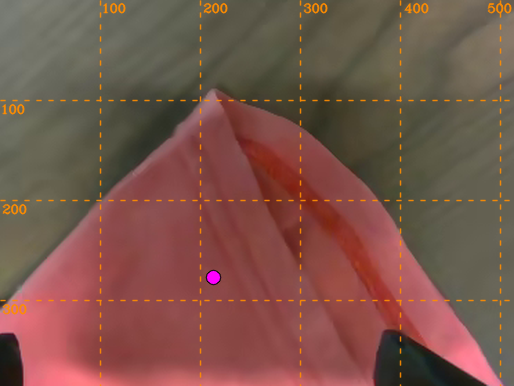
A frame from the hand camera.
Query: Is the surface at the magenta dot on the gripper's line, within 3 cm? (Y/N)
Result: Y
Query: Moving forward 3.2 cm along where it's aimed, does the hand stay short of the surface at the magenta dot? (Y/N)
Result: Y
